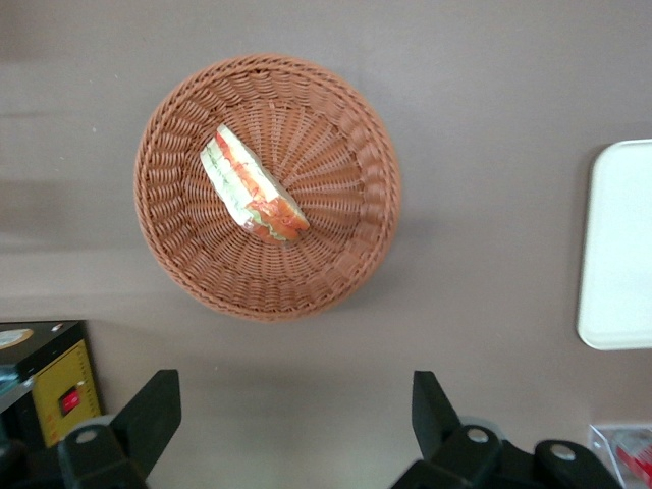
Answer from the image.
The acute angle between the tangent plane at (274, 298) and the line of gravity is 30°.
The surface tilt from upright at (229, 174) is 42°.
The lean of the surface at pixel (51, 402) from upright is 0°.
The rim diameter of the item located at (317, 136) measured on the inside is 273 mm.
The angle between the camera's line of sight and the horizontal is 76°.
